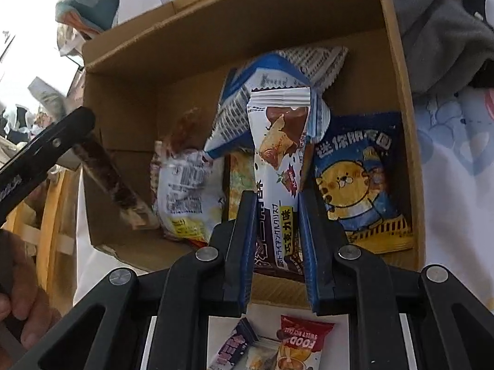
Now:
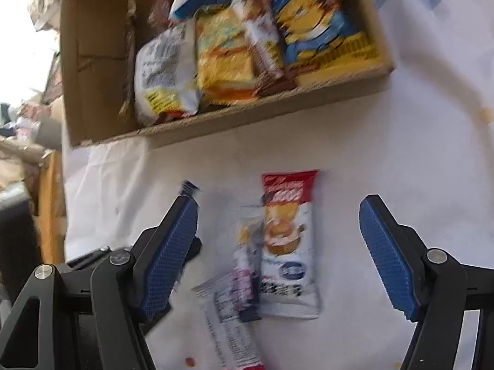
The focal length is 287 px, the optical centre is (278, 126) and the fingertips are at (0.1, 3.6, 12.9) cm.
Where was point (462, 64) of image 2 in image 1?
[486, 248]
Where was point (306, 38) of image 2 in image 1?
[347, 215]
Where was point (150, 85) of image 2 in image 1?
[175, 211]
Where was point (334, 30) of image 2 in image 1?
[376, 212]
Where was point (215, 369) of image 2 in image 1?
out of view
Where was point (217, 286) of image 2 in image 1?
out of view
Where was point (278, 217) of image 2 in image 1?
[291, 356]
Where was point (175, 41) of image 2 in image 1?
[203, 167]
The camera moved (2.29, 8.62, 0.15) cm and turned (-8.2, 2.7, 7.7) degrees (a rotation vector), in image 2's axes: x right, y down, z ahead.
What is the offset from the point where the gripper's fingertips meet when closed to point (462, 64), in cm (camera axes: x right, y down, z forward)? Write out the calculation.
In image 1: (486, 248)
Lens distortion: too large to triangulate
Depth ≈ 16.4 cm
Right of the camera ≈ 12.6 cm
Down from the camera ≈ -4.2 cm
Offset = (right, down, depth) − fingertips = (12.6, -4.2, 16.4) − (0.1, 3.6, 12.9) = (12.5, -7.8, 3.5) cm
If I closed now, would that point be between the fingertips? no
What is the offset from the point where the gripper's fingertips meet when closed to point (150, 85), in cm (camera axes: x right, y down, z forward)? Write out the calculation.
In image 1: (175, 211)
Lens distortion: too large to triangulate
Depth ≈ 23.4 cm
Right of the camera ≈ -11.2 cm
Down from the camera ≈ -3.7 cm
Offset = (right, down, depth) − fingertips = (-11.2, -3.7, 23.4) − (0.1, 3.6, 12.9) = (-11.3, -7.3, 10.5) cm
If I closed now, would that point be between the fingertips? no
